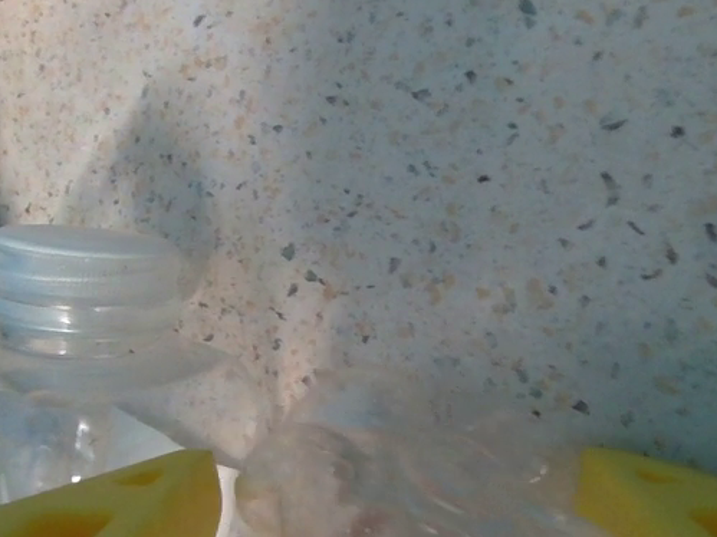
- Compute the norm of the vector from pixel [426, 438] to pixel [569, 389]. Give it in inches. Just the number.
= 1.3
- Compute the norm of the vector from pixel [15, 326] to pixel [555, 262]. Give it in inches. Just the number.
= 4.3
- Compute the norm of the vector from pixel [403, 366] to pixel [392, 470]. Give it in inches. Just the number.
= 0.8
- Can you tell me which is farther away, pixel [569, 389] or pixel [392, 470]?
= pixel [392, 470]
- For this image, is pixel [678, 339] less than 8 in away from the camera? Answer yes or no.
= Yes.
